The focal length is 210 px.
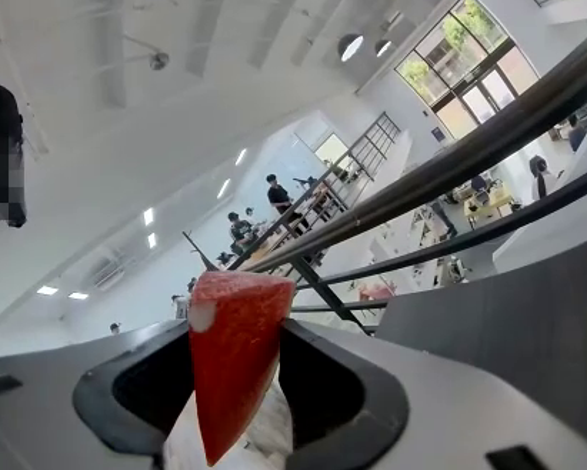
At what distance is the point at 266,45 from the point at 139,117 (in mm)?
2568

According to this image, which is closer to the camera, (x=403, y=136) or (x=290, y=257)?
(x=290, y=257)

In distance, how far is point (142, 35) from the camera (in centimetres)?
135.3

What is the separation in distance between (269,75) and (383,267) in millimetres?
4583

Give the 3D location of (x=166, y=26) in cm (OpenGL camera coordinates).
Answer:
(-126.0, 233.2, -150.3)

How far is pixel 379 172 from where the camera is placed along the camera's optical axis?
4837 millimetres

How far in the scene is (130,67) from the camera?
155.4 cm

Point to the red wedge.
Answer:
(232, 363)

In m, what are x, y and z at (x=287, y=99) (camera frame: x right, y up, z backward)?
(-0.013, 2.805, -4.070)

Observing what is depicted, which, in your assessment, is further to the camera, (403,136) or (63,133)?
(403,136)

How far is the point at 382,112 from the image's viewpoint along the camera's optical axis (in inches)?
239.65

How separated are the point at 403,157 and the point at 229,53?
474.6 cm

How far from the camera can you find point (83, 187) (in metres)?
1.651

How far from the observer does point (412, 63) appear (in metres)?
5.101

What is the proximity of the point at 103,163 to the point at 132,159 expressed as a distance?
0.357 meters

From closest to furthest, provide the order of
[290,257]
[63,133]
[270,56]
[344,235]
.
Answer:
[344,235]
[290,257]
[63,133]
[270,56]

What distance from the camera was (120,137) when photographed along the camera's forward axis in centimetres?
197.7

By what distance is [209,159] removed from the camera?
2.735 metres
